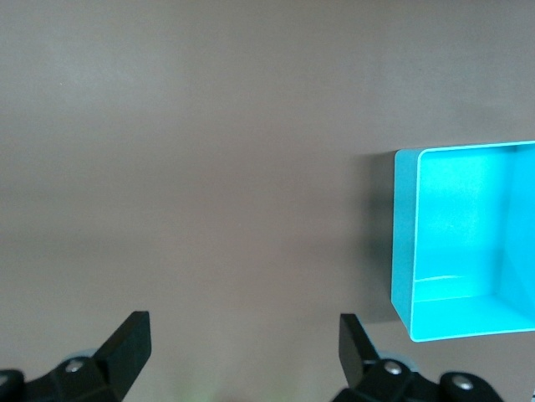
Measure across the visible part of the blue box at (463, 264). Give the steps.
True span ≈ 32.5 cm
Edge pixels: (463, 146), (463, 336)
Span in pixels = 336 − 146 = 190 px
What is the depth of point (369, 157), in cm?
56.1
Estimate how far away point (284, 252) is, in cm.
59.6
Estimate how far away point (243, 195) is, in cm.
56.6
